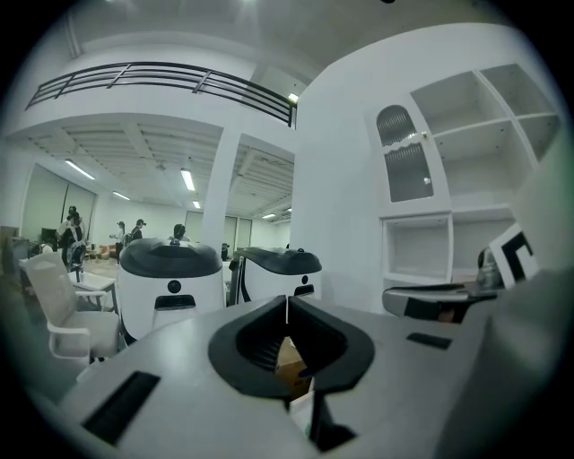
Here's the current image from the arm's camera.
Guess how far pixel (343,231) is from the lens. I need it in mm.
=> 1040 mm
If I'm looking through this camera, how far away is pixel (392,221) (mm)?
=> 512 mm
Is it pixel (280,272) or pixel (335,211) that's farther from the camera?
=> Pixel (335,211)
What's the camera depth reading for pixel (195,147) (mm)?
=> 1975 mm
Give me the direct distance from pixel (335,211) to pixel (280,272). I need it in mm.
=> 723 mm
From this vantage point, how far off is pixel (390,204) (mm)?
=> 505 mm
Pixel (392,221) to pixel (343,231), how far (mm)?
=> 531 mm
